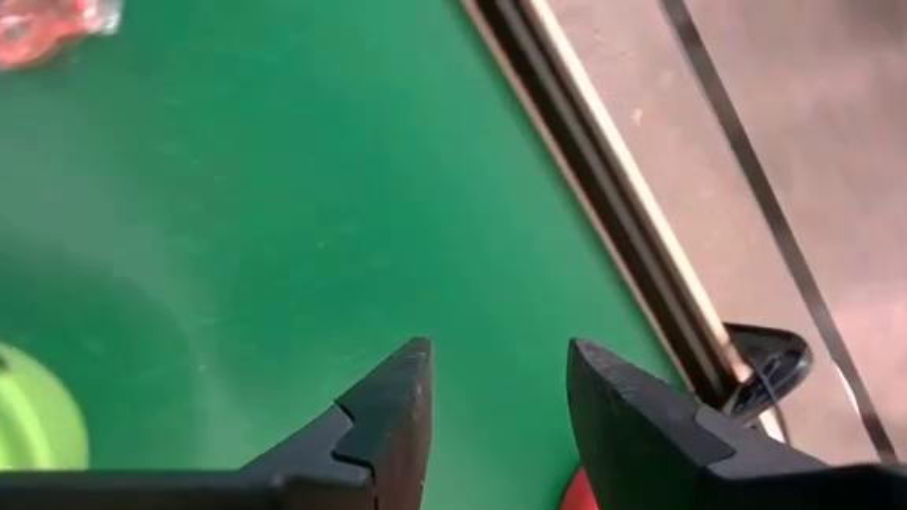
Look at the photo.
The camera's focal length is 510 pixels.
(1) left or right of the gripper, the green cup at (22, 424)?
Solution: left
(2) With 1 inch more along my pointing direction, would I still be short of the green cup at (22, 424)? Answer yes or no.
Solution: No.
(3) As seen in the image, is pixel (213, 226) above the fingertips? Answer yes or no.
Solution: Yes.
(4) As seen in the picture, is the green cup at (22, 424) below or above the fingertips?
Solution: Below.
